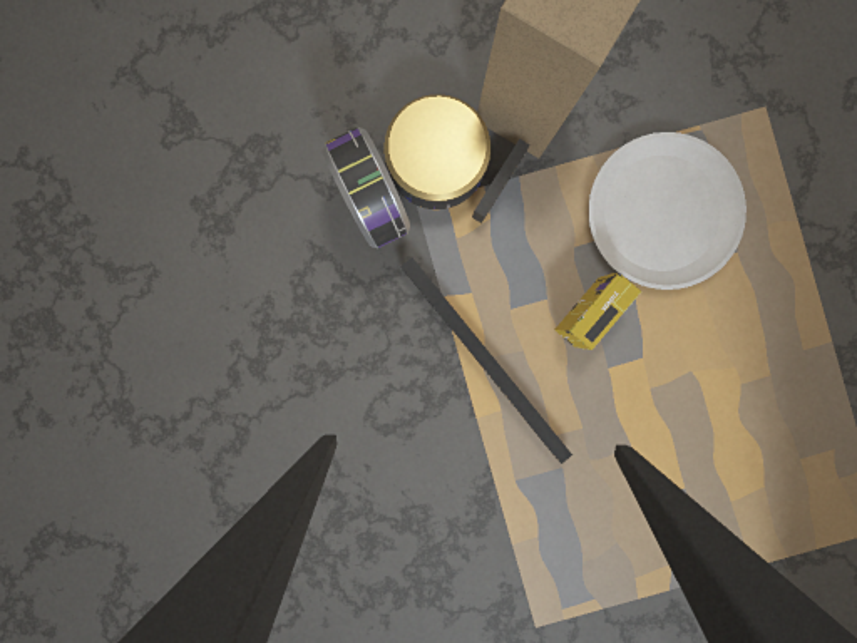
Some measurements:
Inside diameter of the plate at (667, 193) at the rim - 0.13 meters
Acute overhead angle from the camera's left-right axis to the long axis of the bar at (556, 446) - 51 degrees
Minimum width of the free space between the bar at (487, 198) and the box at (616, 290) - 0.11 meters
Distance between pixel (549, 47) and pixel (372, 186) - 0.13 meters
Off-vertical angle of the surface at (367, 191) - 70 degrees
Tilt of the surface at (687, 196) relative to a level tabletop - 0 degrees
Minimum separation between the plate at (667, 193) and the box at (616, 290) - 0.01 meters
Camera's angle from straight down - 0 degrees
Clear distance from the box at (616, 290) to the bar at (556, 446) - 0.06 meters
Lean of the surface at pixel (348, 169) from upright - 86 degrees
